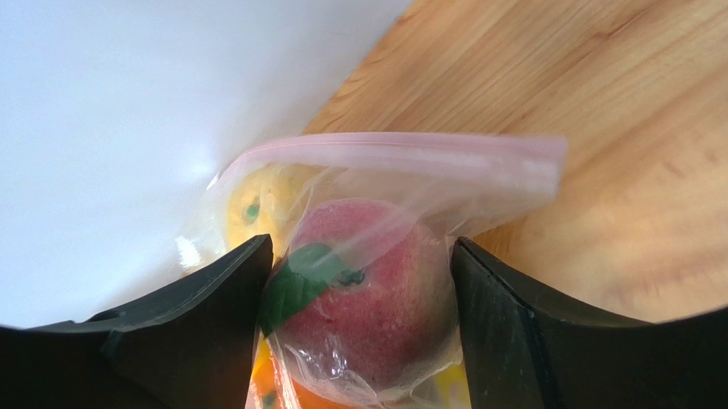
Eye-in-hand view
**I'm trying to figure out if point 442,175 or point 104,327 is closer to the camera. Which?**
point 104,327

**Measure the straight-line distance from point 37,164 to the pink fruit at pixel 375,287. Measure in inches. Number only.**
7.7

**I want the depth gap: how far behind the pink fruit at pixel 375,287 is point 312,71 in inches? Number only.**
4.9

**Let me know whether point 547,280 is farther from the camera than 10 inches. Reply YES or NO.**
NO

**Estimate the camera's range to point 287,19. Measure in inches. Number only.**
7.4

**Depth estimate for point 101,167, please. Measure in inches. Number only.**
8.6

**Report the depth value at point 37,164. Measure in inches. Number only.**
7.5

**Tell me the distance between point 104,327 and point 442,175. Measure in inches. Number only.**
7.1

